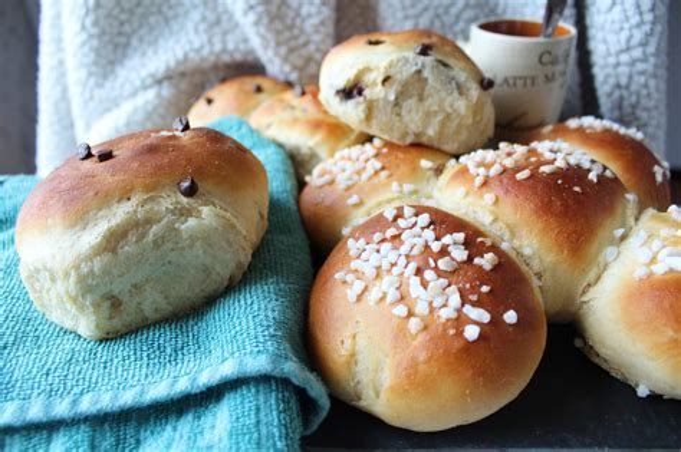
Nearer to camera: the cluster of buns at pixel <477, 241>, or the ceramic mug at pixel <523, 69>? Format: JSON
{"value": "cluster of buns"}
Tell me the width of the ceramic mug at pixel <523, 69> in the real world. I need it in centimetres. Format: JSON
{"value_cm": 5.8}
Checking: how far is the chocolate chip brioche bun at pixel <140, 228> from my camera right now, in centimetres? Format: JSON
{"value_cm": 37.3}
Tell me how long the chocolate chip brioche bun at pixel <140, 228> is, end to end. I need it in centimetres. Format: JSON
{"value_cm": 10.0}
